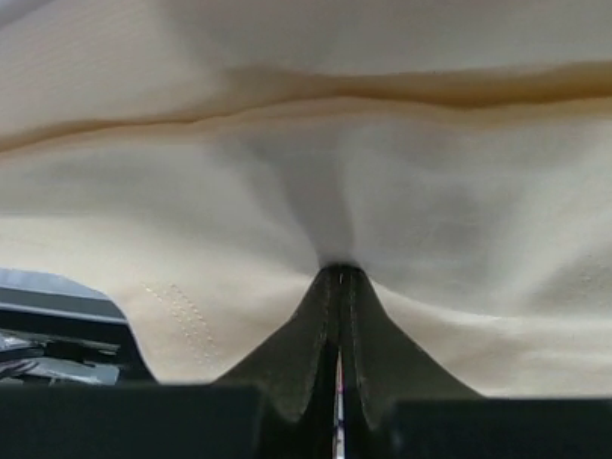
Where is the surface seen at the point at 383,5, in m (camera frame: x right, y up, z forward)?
(0.012, 0.035, 0.089)

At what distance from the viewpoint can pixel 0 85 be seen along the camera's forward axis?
11.7 centimetres

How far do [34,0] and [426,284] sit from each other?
102 mm

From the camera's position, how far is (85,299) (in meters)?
0.267

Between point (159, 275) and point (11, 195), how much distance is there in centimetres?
4.0

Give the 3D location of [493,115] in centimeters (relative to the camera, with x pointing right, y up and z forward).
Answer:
(3.4, 2.1, 10.4)

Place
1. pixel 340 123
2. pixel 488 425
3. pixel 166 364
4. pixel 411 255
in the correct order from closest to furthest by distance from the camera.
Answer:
1. pixel 488 425
2. pixel 340 123
3. pixel 411 255
4. pixel 166 364

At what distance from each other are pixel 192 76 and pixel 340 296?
52 millimetres

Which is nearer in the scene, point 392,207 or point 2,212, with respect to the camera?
point 392,207

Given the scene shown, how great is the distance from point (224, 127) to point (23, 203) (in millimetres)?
60

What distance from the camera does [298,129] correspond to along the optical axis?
11.2cm

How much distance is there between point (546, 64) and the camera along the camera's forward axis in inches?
3.65

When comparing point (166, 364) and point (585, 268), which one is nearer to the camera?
point (585, 268)

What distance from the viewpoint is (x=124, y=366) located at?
1.017 ft

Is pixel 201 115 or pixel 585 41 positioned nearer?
pixel 585 41

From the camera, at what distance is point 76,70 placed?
110mm

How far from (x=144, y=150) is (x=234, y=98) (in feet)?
0.081

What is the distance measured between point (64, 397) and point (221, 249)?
0.115 metres

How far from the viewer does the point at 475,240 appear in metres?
0.127

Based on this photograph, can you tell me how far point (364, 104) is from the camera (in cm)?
10.6

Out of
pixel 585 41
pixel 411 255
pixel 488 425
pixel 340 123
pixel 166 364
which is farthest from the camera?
pixel 166 364

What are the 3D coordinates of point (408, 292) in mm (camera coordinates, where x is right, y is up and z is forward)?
(26, -16, 149)

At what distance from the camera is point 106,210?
143mm
